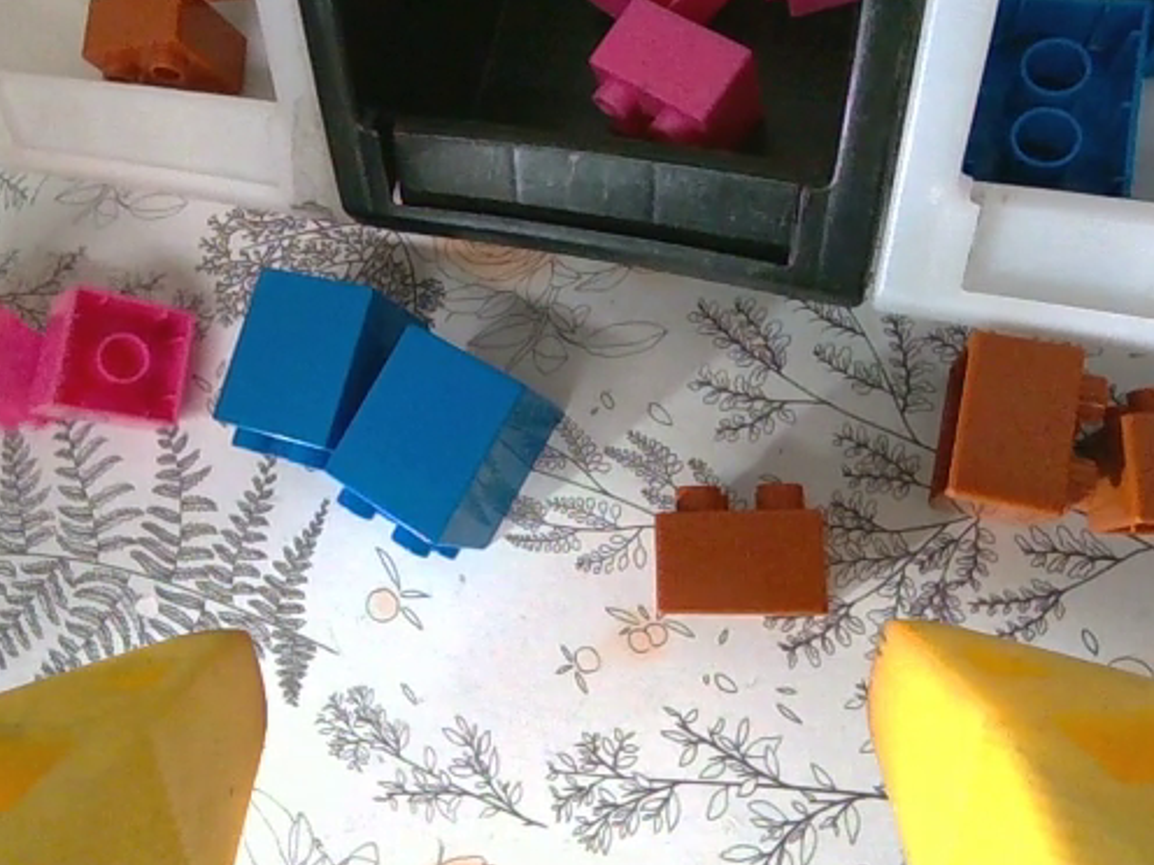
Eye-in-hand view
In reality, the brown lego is 2.0 centimetres wide.
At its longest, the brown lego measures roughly 3.2 centimetres.
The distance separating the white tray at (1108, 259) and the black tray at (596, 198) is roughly 9.6 centimetres.
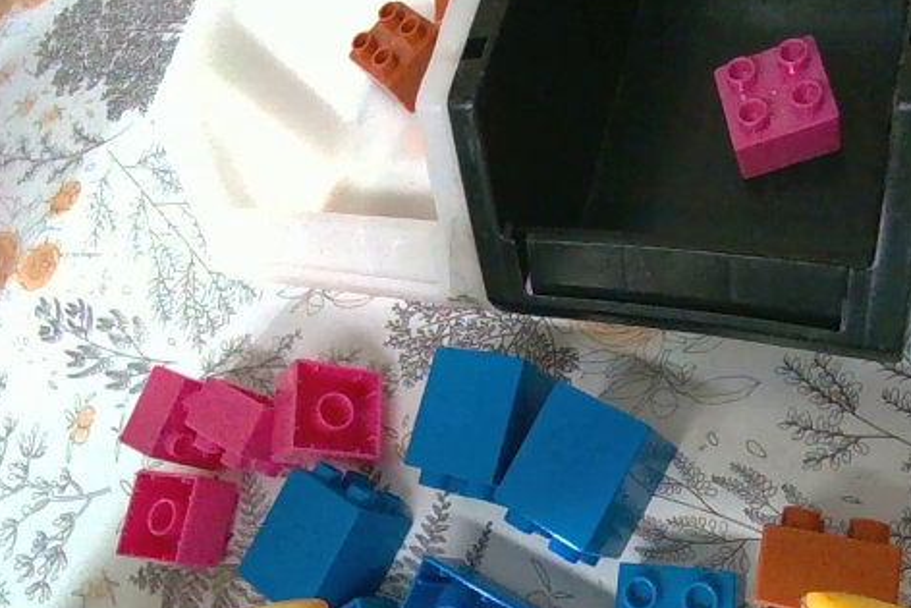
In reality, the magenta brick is 3.2 centimetres wide.
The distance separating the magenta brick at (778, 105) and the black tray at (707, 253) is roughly 6.5 centimetres.
